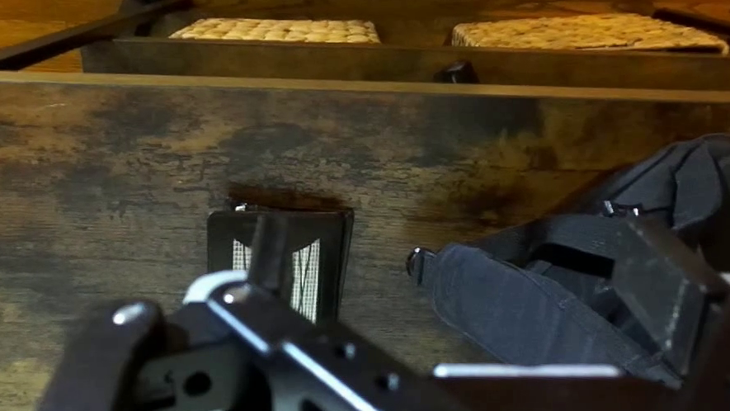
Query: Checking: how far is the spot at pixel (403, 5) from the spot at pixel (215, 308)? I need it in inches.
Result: Roughly 43 in.
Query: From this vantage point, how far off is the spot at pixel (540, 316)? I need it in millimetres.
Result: Roughly 322 mm.
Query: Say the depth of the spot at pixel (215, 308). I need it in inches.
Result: Roughly 4 in.
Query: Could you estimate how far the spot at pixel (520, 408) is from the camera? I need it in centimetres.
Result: Roughly 9 cm.
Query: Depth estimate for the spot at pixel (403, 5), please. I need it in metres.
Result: Roughly 1.12 m.
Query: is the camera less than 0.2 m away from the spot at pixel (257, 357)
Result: Yep.
